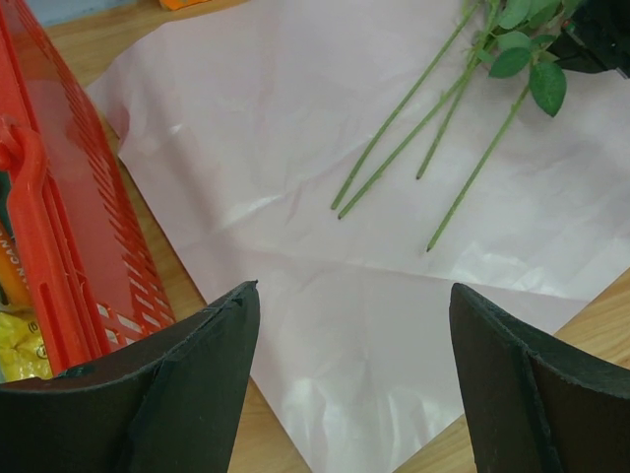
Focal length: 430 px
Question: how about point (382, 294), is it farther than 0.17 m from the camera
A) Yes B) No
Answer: A) Yes

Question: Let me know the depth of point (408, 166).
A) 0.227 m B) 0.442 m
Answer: B) 0.442 m

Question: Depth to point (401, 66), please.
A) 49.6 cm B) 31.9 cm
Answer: A) 49.6 cm

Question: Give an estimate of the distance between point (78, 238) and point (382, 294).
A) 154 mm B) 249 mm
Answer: B) 249 mm

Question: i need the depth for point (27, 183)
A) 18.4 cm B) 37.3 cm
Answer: A) 18.4 cm

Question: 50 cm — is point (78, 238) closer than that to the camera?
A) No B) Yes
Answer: B) Yes

